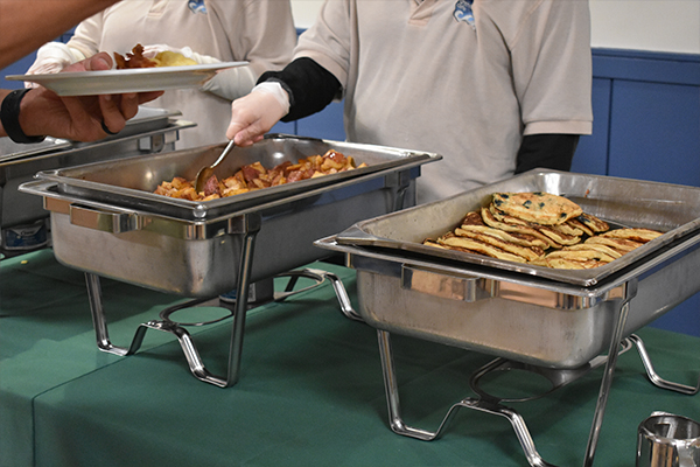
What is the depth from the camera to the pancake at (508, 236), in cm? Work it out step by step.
Edge pixels: (455, 229), (549, 245)
Actual size across the view ≈ 12.6 cm
Apparent size = √((549 - 455)² + (245 - 229)²) = 95 px
Focal length ≈ 1720 px
Distance = focal length × actual size / apparent size = 1720 × 12.6 / 95 = 228.1 cm
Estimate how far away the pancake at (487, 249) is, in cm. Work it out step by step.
Edge pixels: (437, 239), (526, 259)
Actual size across the view ≈ 11.6 cm
Apparent size = √((526 - 437)² + (259 - 239)²) = 91 px
Distance = focal length × actual size / apparent size = 1720 × 11.6 / 91 = 219.3 cm
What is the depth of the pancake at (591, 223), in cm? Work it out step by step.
Edge pixels: (580, 214), (606, 231)
Actual size across the view ≈ 4.2 cm
Apparent size = √((606 - 580)² + (231 - 214)²) = 31 px
Distance = focal length × actual size / apparent size = 1720 × 4.2 / 31 = 233.0 cm
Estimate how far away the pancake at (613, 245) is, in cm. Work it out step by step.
Edge pixels: (583, 243), (642, 243)
Actual size across the view ≈ 7.8 cm
Apparent size = 642 - 583 = 59 px
Distance = focal length × actual size / apparent size = 1720 × 7.8 / 59 = 227.4 cm
